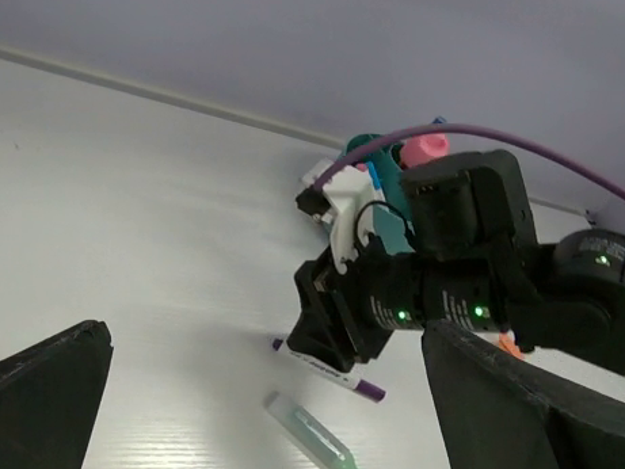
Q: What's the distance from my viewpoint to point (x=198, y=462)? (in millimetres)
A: 397 mm
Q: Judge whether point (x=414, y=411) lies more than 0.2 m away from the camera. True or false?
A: true
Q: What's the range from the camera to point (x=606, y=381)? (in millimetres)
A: 691 mm
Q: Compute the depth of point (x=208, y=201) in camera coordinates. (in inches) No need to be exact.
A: 23 in
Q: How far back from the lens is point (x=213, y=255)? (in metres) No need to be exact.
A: 0.54 m
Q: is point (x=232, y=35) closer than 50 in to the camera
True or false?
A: true
